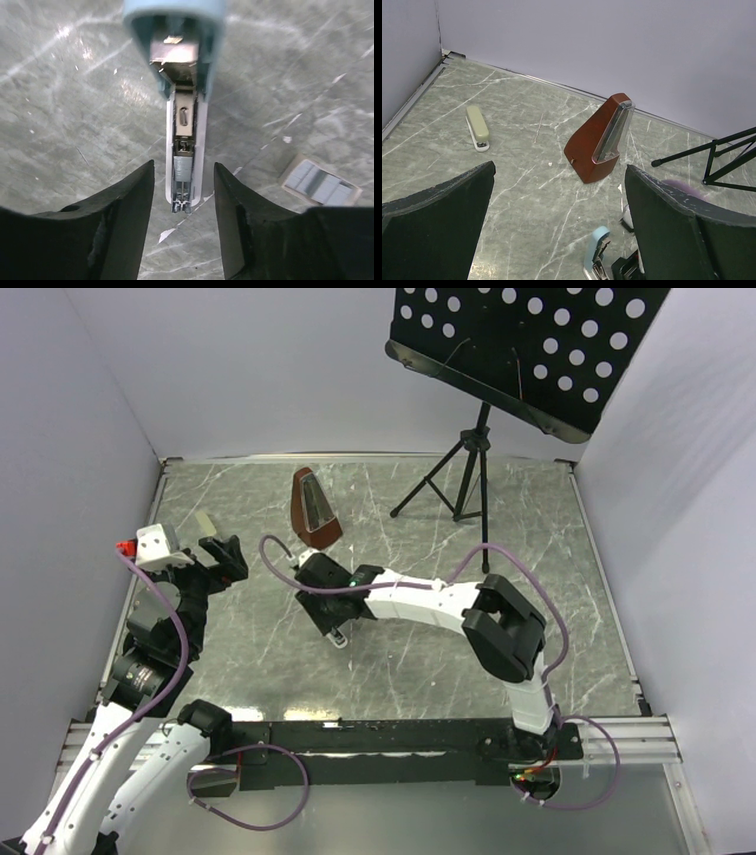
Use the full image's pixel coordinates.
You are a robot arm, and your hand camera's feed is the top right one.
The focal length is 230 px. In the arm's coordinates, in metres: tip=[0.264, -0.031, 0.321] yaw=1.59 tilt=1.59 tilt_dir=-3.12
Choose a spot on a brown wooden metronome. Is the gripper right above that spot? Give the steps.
Brown wooden metronome: at (600, 137)
Where the gripper would land: (502, 268)
Error right in the picture ≈ 0.133 m
Error up in the picture ≈ 0.219 m
Picture right, in the arm's axes = (cos(yaw), sin(yaw)) = (cos(1.59), sin(1.59)) = (-0.019, 1.000)
Picture up, in the arm's axes = (-sin(yaw), cos(yaw)) = (-1.000, -0.019)
Move = error right × picture right + error up × picture up = 0.133 × (-0.019, 1.000) + 0.219 × (-1.000, -0.019) = (-0.222, 0.129) m
Goal = tip + move = (0.264, -0.031) + (-0.222, 0.129) = (0.042, 0.098) m
Distance to move = √((-0.222)² + 0.129²) = 0.257 m
Lined up (within 0.02 m)? 0.257 ≥ 0.02, so no
